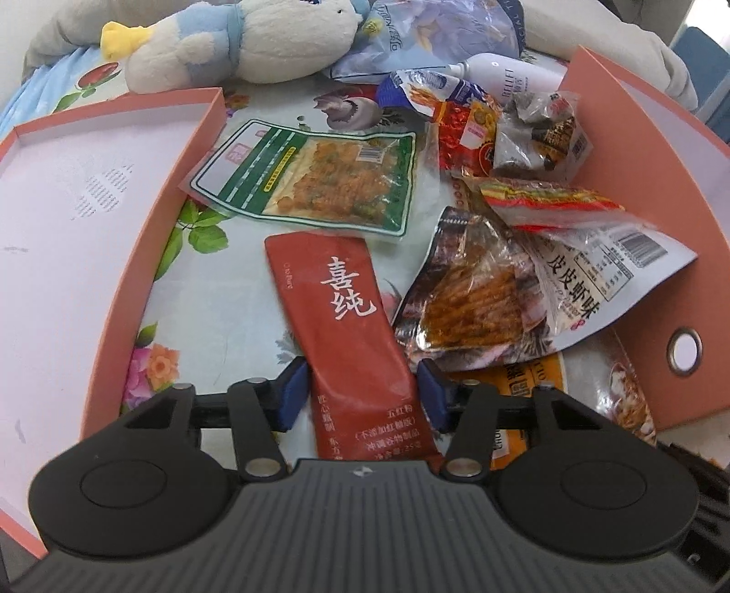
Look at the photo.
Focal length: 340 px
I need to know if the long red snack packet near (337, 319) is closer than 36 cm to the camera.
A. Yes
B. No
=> A
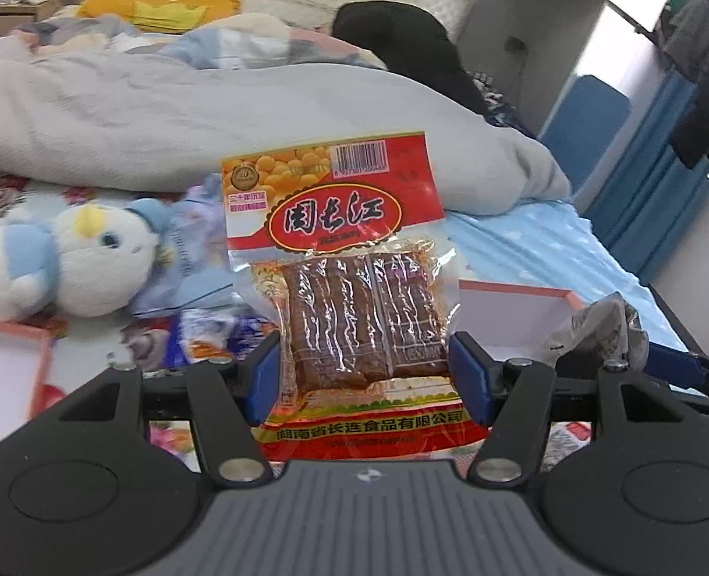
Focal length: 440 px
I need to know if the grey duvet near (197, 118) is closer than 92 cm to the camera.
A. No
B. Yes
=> B
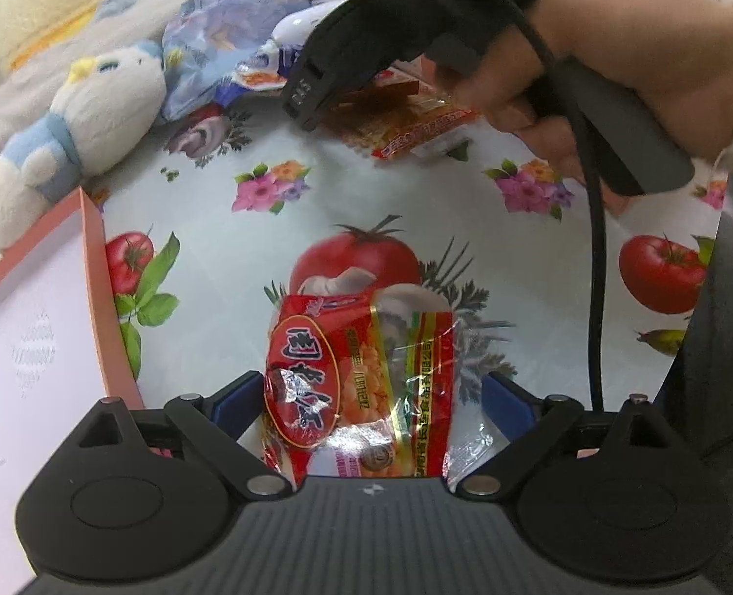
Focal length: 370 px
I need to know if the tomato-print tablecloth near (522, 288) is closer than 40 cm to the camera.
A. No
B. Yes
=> B
